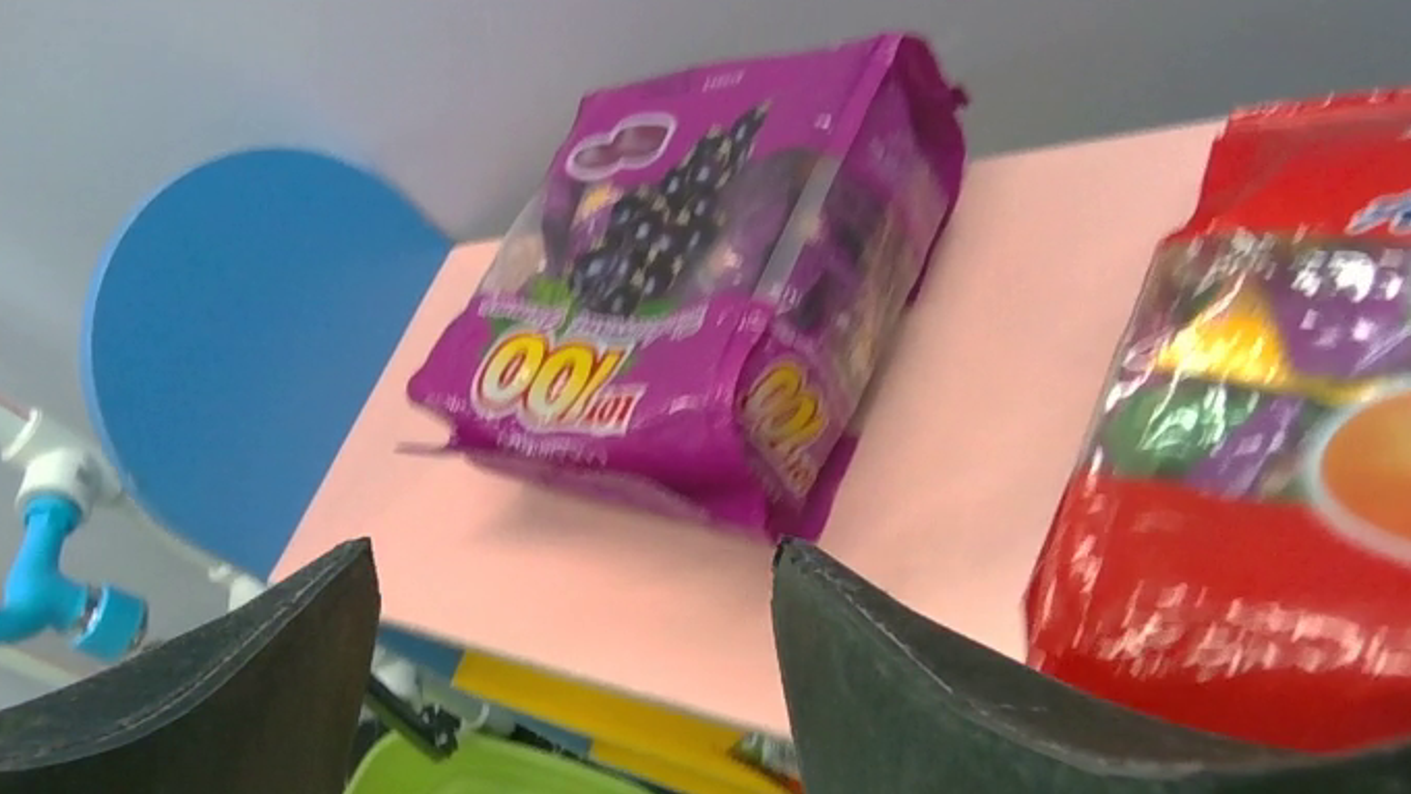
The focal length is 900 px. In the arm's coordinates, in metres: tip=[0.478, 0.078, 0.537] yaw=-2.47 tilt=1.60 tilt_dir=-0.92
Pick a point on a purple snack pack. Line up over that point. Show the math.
Purple snack pack: at (645, 376)
Where the gripper would land: (687, 668)
Error right in the image ≈ -0.004 m
Error up in the image ≈ 0.089 m
Image right, in the arm's axes = (cos(yaw), sin(yaw)) = (cos(-2.47), sin(-2.47)) = (-0.783, -0.622)
Image up, in the arm's axes = (-sin(yaw), cos(yaw)) = (0.622, -0.783)
Move = error right · image right + error up · image up = -0.004 · (-0.783, -0.622) + 0.089 · (0.622, -0.783) = (0.058, -0.067) m
New position = tip + move = (0.478, 0.078) + (0.058, -0.067) = (0.536, 0.011) m
Length of the move = √(0.058² + (-0.067)²) = 0.089 m
Lined up before the move (within 0.02 m)? 0.089 ≥ 0.02, so no
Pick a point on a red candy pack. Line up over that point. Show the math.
Red candy pack: at (1244, 598)
Where the gripper would land: (687, 668)
Error right in the image ≈ 0.092 m
Error up in the image ≈ -0.018 m (measured parallel to the ground, though from here the point appears above the landing spot)
Image right, in the arm's axes = (cos(yaw), sin(yaw)) = (cos(-2.47), sin(-2.47)) = (-0.783, -0.622)
Image up, in the arm's axes = (-sin(yaw), cos(yaw)) = (0.622, -0.783)
Move = error right · image right + error up · image up = 0.092 · (-0.783, -0.622) + (-0.018) · (0.622, -0.783) = (-0.083, -0.043) m
New position = tip + move = (0.478, 0.078) + (-0.083, -0.043) = (0.395, 0.035) m
Length of the move = √((-0.083)² + (-0.043)²) = 0.093 m
Lined up before the move (within 0.02 m)? 0.093 ≥ 0.02, so no
